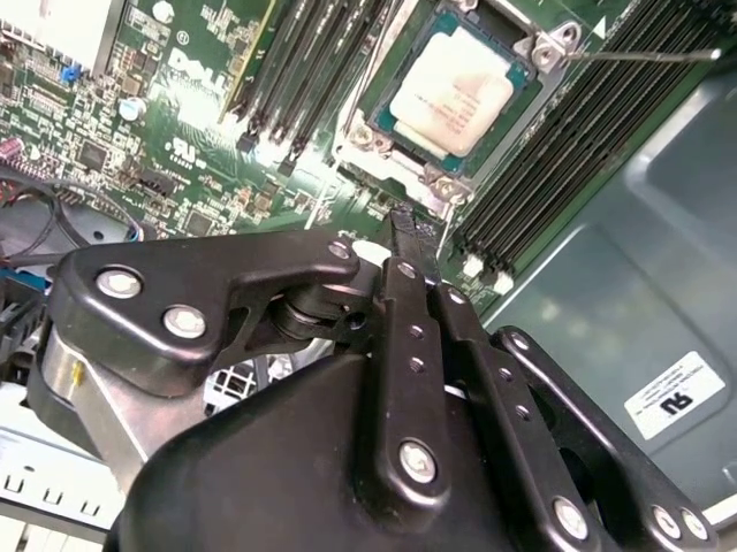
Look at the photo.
Prompt: how far away is the surface at (x=667, y=78) from the camera in this shot
A: 12.5 cm
B: 19.6 cm
C: 7.9 cm
D: 5.0 cm
Response: B

Prompt: How far back from the lens is the surface at (x=683, y=366)?
A: 7.8 cm
B: 56.0 cm
C: 15.1 cm
D: 29.0 cm
Response: C

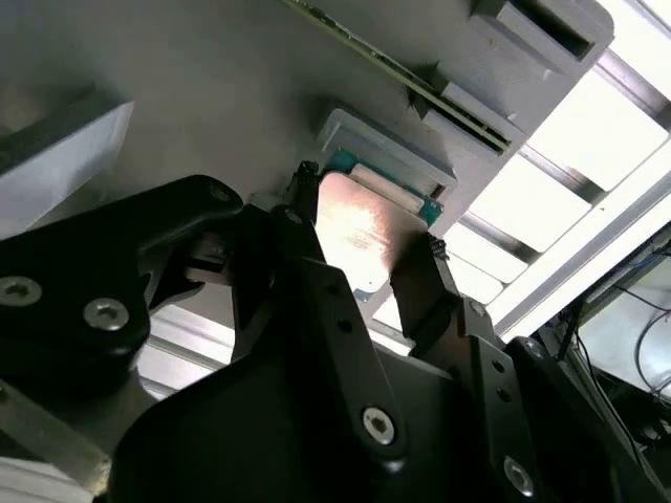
Prompt: how far away is the surface at (x=255, y=390) from the camera in this shot
A: 3.3 cm
B: 13.9 cm
C: 1.6 cm
D: 6.8 cm
Response: D

Prompt: How far back from the lens is the surface at (x=421, y=29)?
A: 9.4 cm
B: 14.4 cm
C: 6.2 cm
D: 4.1 cm
Response: B

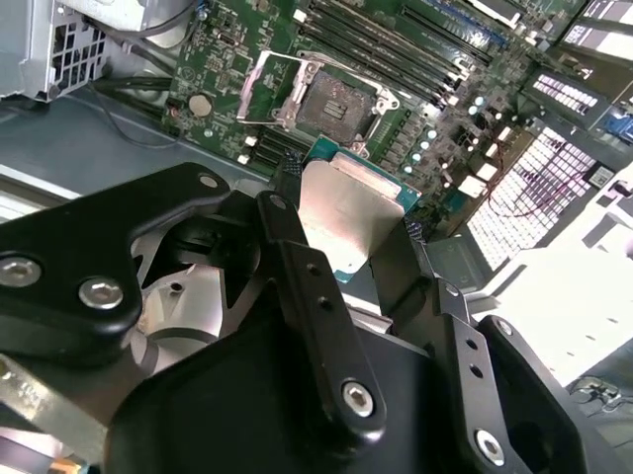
Prompt: how far away is the surface at (x=137, y=111) from the camera in this shot
A: 17.7 cm
B: 37.9 cm
Response: B

Prompt: How far back from the lens is the surface at (x=289, y=423)?
A: 6.1 cm
B: 10.4 cm
Response: A

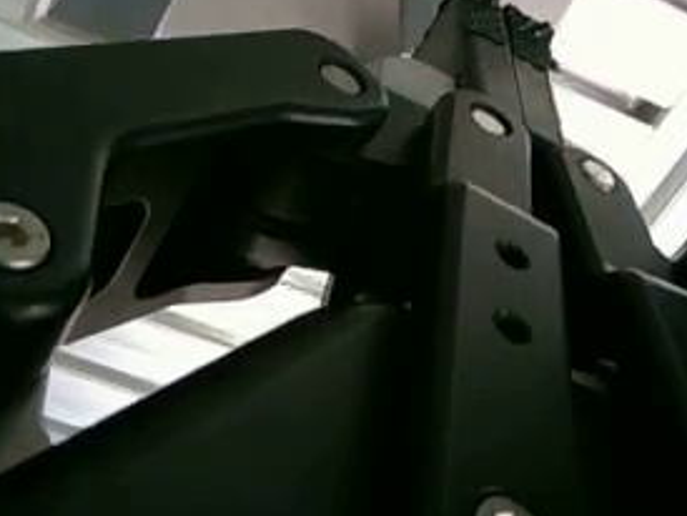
Prompt: how far away is the surface at (x=226, y=103) from the camera in this shot
A: 6.2 cm
B: 10.0 cm
C: 16.2 cm
D: 3.8 cm
Response: B

Prompt: How far back from the lens is the surface at (x=269, y=169)?
A: 10.7 cm
B: 15.3 cm
C: 7.4 cm
Response: A

